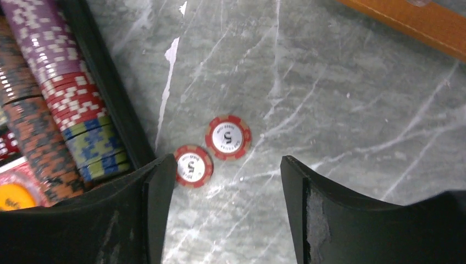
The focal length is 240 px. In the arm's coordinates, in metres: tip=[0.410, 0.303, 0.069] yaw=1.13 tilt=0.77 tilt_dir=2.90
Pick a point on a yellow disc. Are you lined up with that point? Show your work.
Yellow disc: at (16, 199)
Where the gripper would land if it went straight down: (242, 145)
Error right in the picture ≈ -0.202 m
Error up in the picture ≈ -0.051 m
Picture right, in the arm's axes = (cos(yaw), sin(yaw)) = (cos(1.13), sin(1.13)) = (0.427, 0.904)
Picture up, in the arm's axes = (-sin(yaw), cos(yaw)) = (-0.904, 0.427)
Move = error right × picture right + error up × picture up = -0.202 × (0.427, 0.904) + (-0.051) × (-0.904, 0.427) = (-0.040, -0.204) m
Target = tip + move = (0.410, 0.303) + (-0.040, -0.204) = (0.370, 0.099) m
Length of the move = √((-0.040)² + (-0.204)²) = 0.208 m
Lined up (within 0.02 m)? 0.208 ≥ 0.02, so no
